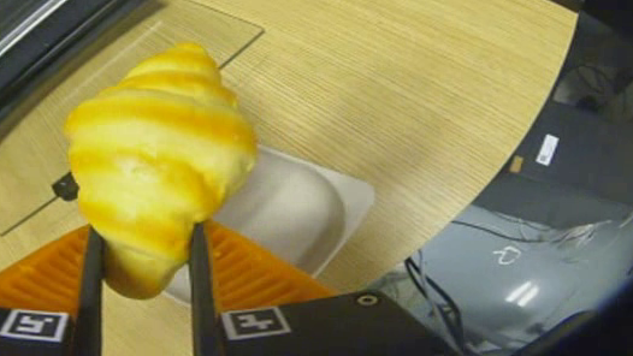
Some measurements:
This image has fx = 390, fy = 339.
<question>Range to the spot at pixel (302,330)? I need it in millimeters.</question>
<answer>80 millimeters.</answer>
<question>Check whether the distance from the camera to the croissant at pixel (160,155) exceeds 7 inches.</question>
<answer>No.</answer>
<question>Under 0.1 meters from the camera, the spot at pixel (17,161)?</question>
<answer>No.</answer>
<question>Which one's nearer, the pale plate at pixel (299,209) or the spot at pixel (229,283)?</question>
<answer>The spot at pixel (229,283).</answer>
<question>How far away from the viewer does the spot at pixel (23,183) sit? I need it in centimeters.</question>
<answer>27.6 centimeters.</answer>
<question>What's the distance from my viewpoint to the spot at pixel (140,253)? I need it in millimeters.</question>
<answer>121 millimeters.</answer>
